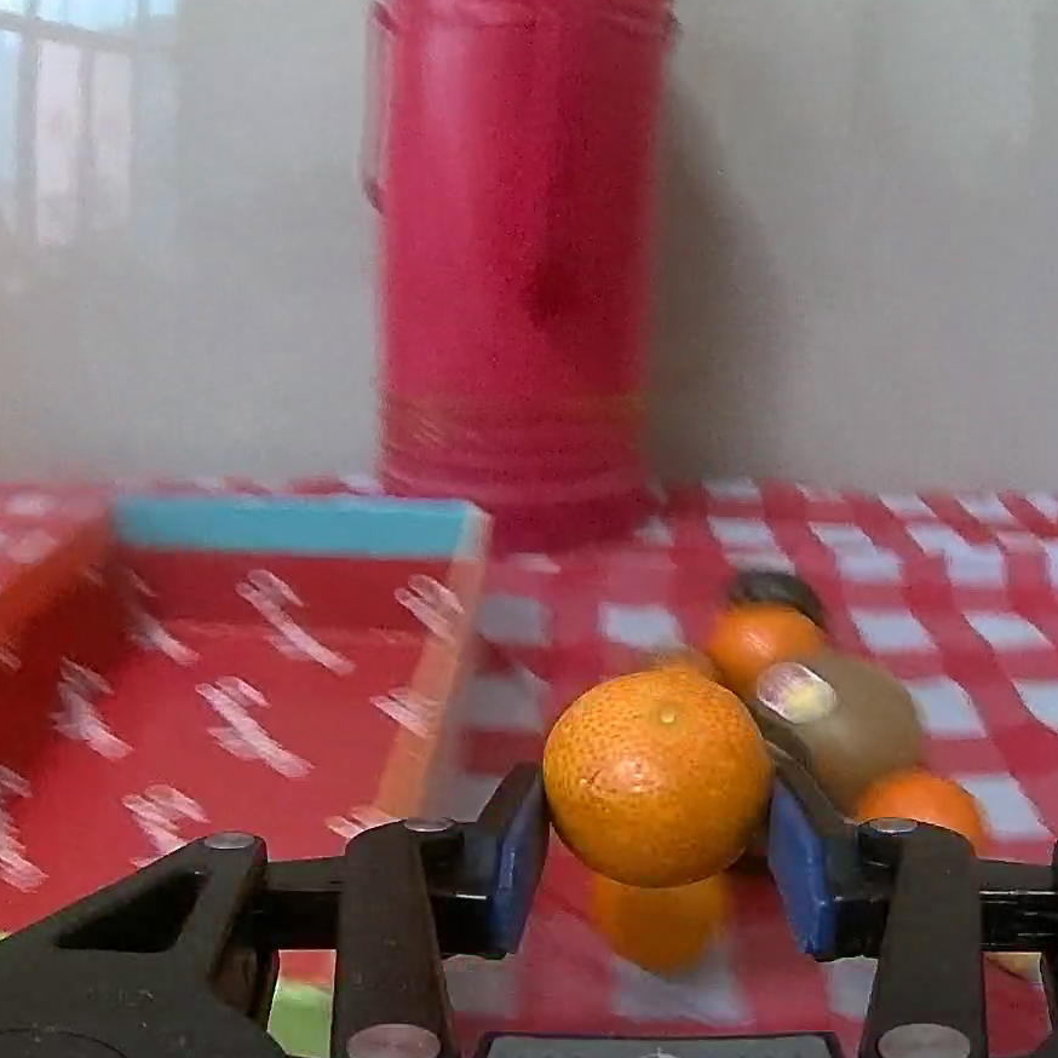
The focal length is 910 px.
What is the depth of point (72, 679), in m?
0.30
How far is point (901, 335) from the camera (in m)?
0.57
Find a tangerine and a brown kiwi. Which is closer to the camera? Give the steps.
Tangerine: at (656, 762), depth ≈ 11.9 cm
Brown kiwi: at (851, 718), depth ≈ 26.1 cm
Compare the depths: 11.9 < 26.1
Closer to the camera: tangerine
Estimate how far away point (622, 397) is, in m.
0.45
